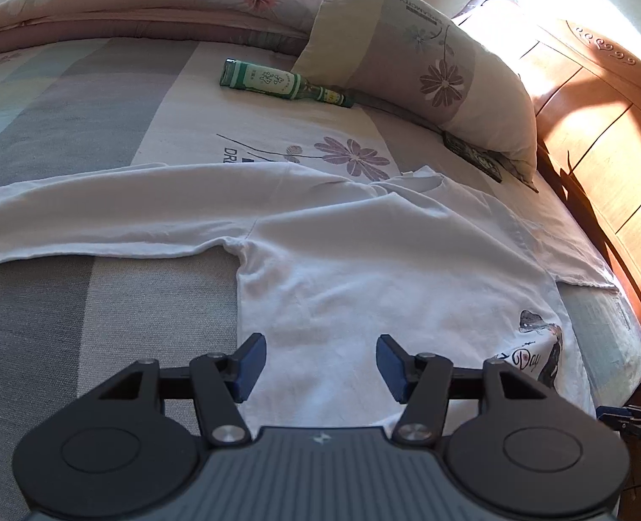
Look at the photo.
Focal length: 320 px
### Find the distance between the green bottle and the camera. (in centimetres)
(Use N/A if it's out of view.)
Approximately 46.5 cm.

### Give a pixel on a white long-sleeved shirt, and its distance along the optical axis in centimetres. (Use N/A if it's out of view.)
[367, 268], 28.6 cm

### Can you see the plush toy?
no

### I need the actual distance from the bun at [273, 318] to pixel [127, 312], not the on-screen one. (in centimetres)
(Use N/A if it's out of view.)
N/A

